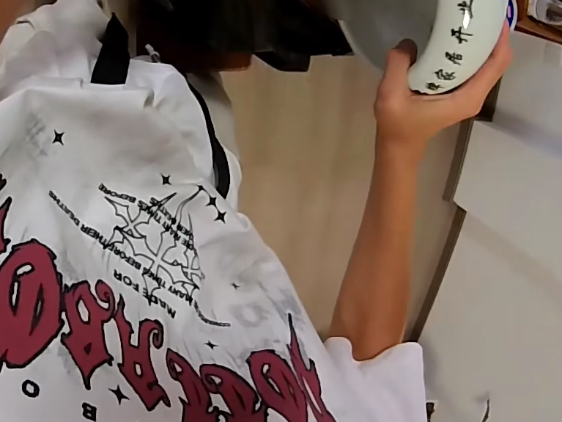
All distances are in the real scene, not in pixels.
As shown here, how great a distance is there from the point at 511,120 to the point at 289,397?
216.2cm

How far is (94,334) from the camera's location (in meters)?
0.200

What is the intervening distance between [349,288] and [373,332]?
0.052 metres

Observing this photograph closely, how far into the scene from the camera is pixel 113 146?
289mm

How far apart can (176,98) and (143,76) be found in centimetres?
3.8

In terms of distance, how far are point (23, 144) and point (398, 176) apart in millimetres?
305

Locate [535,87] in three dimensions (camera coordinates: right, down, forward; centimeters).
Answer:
(126.0, -59.8, 189.6)

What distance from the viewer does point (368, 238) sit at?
0.433m

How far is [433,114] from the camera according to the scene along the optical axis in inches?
13.57

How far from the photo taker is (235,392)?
26.9 cm

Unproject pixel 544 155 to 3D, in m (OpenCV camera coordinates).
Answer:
(1.205, -0.258, 1.787)

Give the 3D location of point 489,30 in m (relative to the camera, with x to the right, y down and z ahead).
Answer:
(0.148, -0.122, 0.270)

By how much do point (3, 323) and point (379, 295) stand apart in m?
0.351

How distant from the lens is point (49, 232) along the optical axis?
0.221 m

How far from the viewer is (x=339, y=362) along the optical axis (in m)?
0.402

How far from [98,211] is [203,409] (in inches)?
5.57

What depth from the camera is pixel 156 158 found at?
1.047 feet

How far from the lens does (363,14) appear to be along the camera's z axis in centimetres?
38.8
